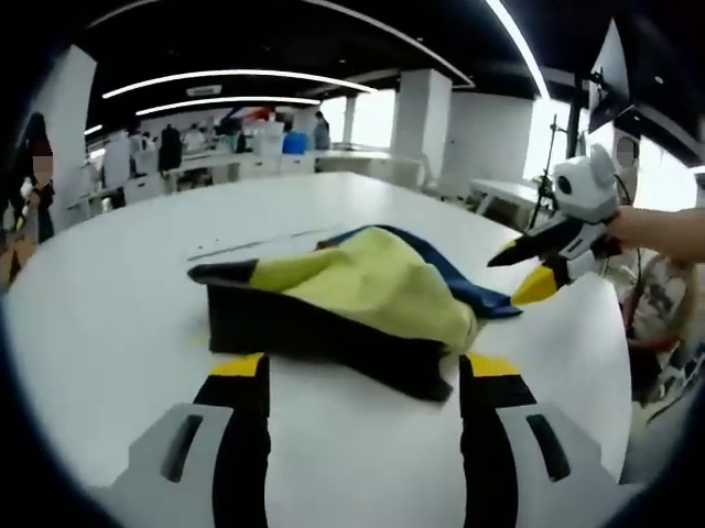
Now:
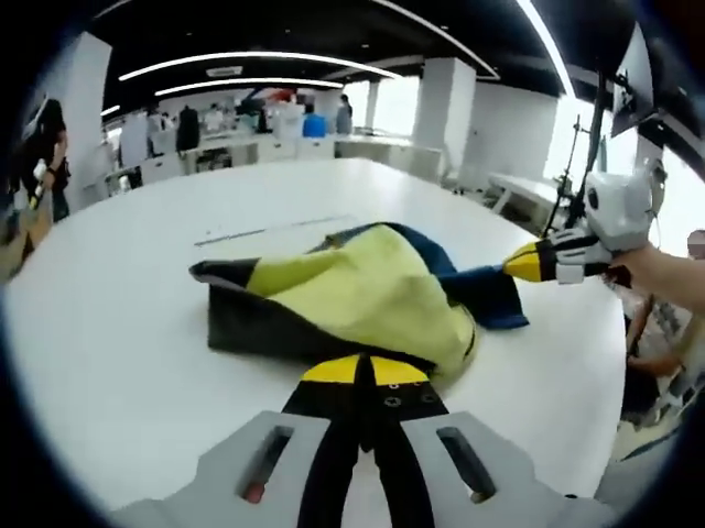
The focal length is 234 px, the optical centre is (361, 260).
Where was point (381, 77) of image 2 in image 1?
[358, 92]
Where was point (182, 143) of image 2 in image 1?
[164, 163]
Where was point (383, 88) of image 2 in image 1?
[360, 103]
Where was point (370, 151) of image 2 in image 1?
[350, 165]
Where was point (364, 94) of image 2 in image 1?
[340, 109]
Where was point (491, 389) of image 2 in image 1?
hidden
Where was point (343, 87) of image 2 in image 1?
[320, 104]
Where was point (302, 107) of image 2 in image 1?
[281, 124]
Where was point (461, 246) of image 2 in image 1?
[451, 244]
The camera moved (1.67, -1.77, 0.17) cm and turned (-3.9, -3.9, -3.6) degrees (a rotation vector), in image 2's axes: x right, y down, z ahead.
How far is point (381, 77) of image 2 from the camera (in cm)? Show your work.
Same point in image 1: (358, 92)
Lens distortion: too large to triangulate
Depth ~ 435.5 cm
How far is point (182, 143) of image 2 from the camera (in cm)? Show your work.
Same point in image 1: (164, 163)
Lens distortion: too large to triangulate
Depth ~ 138.8 cm
